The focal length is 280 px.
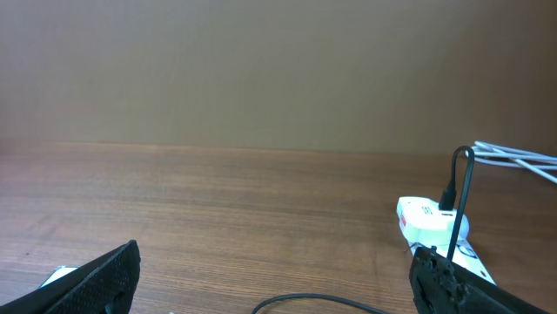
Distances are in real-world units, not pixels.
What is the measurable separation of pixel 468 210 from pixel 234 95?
472 mm

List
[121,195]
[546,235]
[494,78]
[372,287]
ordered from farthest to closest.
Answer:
[494,78], [121,195], [546,235], [372,287]

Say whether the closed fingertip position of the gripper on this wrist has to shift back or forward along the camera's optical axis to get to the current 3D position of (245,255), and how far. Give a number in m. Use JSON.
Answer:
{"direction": "forward", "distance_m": 0.258}

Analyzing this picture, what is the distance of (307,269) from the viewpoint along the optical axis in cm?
33.1

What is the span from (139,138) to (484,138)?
2.524 ft

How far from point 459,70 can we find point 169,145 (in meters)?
0.638

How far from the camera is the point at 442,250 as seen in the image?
314 mm

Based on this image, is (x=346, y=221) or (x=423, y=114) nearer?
(x=346, y=221)

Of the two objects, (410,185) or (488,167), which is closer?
(410,185)

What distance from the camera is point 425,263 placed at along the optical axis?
8.7 cm

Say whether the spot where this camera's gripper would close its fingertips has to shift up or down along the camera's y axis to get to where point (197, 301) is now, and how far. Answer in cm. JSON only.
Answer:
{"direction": "down", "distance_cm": 11.6}

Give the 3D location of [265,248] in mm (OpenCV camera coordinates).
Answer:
(-14, 118, 363)

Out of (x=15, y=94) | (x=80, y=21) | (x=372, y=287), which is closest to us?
(x=372, y=287)

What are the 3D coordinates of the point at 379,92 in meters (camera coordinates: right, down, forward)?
(0.209, -0.129, 0.565)

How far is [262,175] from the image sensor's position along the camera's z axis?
0.534 m

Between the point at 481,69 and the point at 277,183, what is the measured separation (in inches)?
17.25

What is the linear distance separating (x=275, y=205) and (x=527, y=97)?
52.5cm

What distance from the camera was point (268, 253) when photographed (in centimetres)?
35.5

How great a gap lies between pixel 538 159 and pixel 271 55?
56.0cm

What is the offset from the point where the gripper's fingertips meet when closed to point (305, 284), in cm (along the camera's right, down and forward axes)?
(3.3, 10.6, 21.5)

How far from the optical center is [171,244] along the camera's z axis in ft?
1.216

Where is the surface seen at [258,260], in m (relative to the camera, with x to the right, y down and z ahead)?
(-0.020, 0.127, 0.344)

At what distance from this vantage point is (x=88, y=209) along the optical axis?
44.3 centimetres

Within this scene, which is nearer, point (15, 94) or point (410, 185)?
point (410, 185)

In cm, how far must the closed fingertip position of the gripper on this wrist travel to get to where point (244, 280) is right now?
24.9

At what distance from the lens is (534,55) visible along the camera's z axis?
50.3cm

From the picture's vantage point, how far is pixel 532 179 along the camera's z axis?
0.509 m
